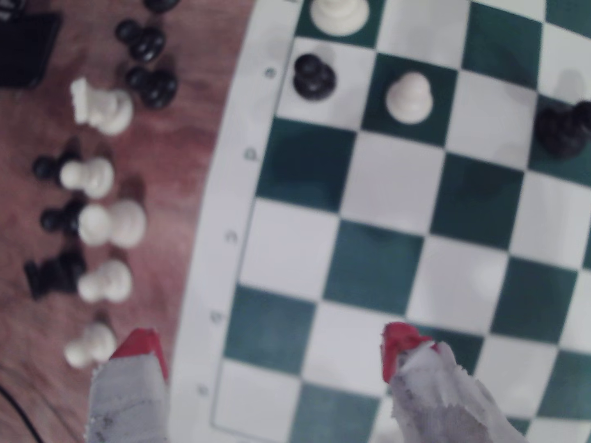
[request] Please estimate how far pixel (x=554, y=69) lies from pixel (x=270, y=55). Report lengths in meters.
[reply] About 0.131 m.
[request] Tell me if pixel (x=228, y=343) is beyond 0.1 m from the camera. (Y/N)
[reply] Y.
[request] How far into the scene is pixel (x=306, y=291), counting from the camera in meters?
[reply] About 0.217 m.
[request] Estimate the camera's range to pixel (x=554, y=69). Report lengths in meters.
[reply] About 0.198 m.
[request] distance from camera to pixel (x=245, y=91) in meters?
[reply] About 0.219 m.
